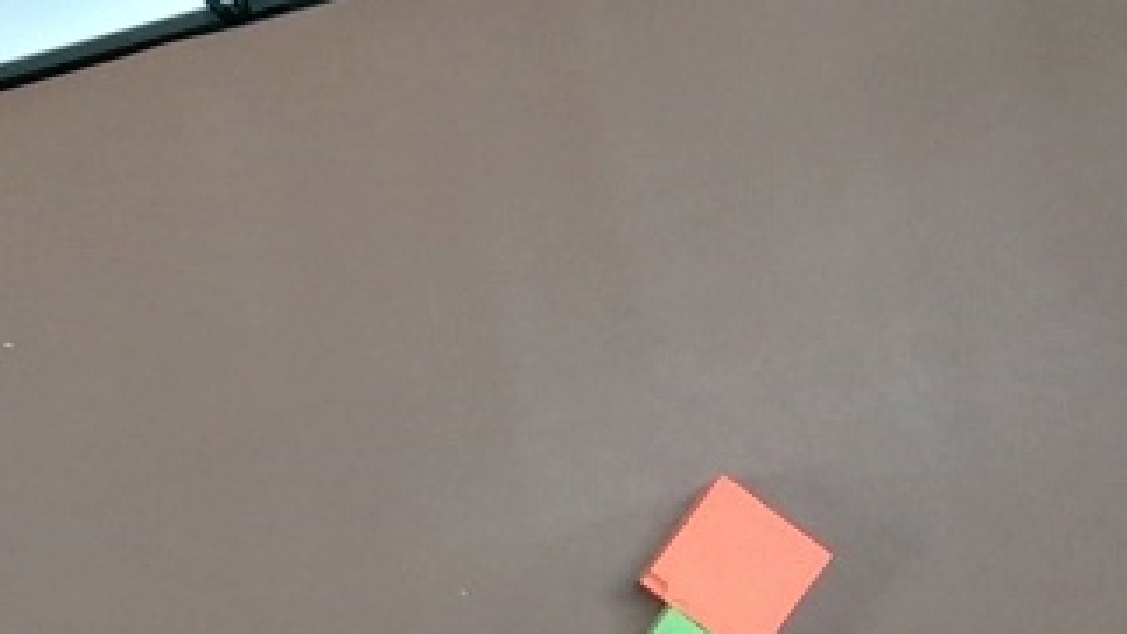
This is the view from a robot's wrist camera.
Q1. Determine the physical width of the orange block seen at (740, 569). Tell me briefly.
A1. About 6.0 cm.

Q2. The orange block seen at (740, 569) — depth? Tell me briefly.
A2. That's 58.4 cm.

